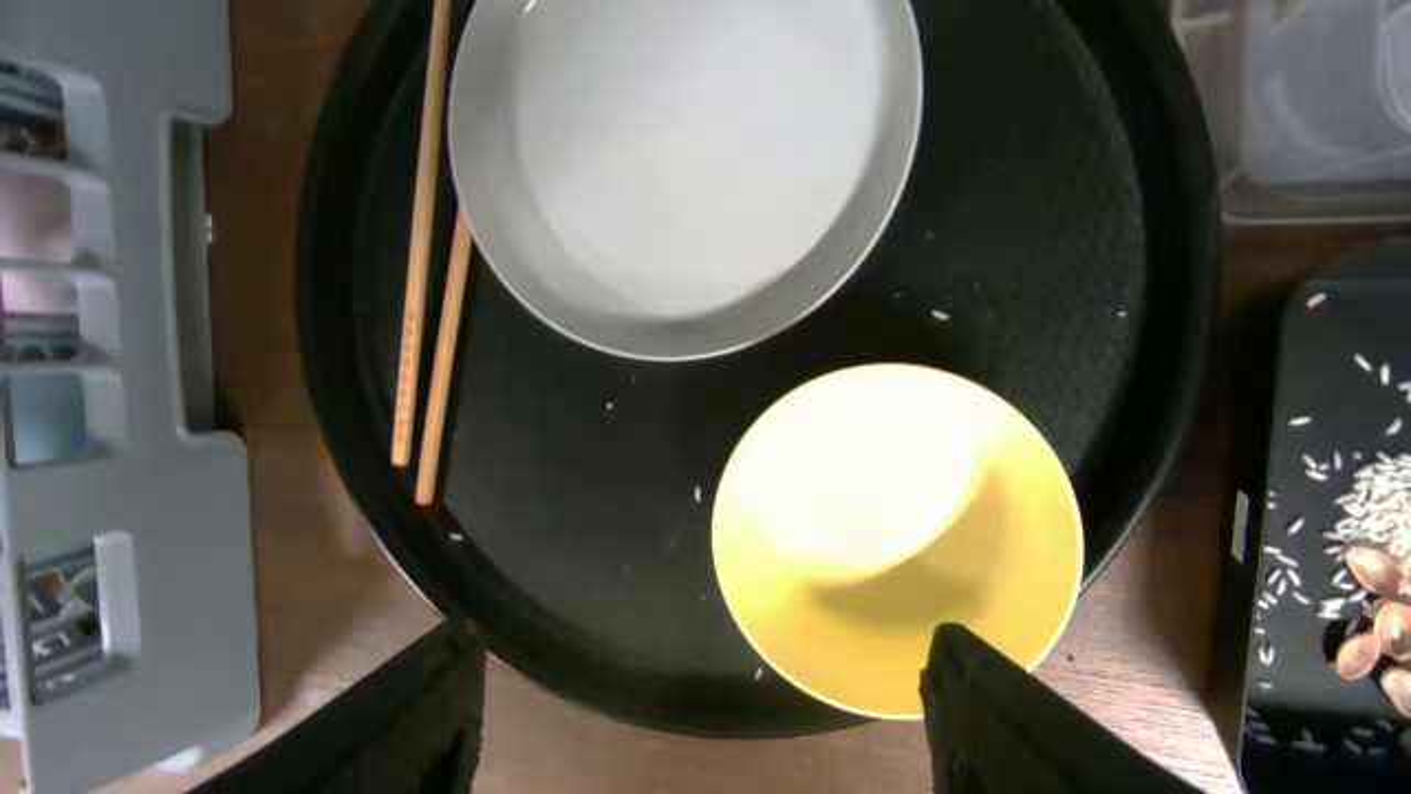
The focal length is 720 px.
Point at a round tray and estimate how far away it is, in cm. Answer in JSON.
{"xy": [1030, 285], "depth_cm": 26.1}
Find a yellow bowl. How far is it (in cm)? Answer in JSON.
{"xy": [898, 526], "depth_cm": 27.9}
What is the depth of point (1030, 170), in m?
0.258
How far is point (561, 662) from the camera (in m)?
0.313
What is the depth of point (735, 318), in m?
0.285
